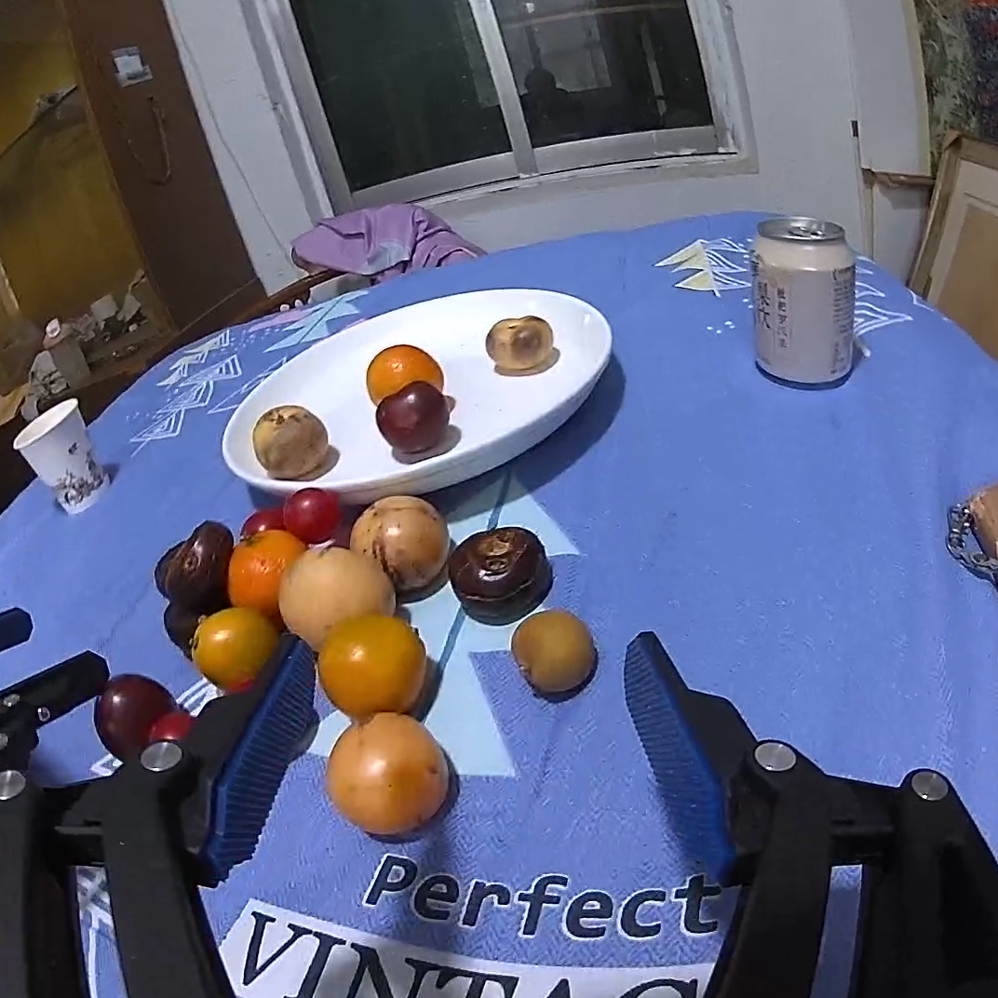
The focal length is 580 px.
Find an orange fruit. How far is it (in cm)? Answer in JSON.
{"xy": [393, 367], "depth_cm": 33.1}
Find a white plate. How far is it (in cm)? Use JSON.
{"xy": [492, 397], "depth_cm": 35.7}
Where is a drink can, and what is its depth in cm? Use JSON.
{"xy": [802, 258], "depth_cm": 24.9}
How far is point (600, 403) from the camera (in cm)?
33.4
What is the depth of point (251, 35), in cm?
105.9
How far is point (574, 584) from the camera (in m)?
0.228
